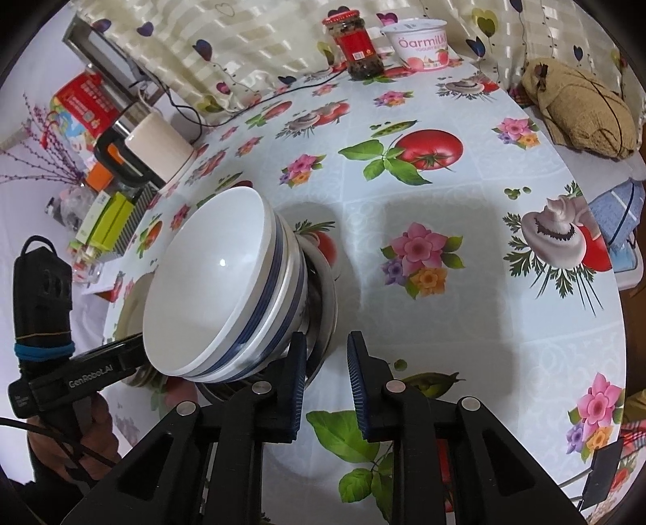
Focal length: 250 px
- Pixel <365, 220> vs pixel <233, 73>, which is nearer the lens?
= pixel <365, 220>
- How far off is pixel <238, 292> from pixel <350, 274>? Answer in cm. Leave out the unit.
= 8.2
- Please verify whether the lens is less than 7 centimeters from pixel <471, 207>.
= no
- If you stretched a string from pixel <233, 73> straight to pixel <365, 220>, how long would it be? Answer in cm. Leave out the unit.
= 53.5
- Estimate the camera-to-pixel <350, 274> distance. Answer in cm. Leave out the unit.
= 18.0
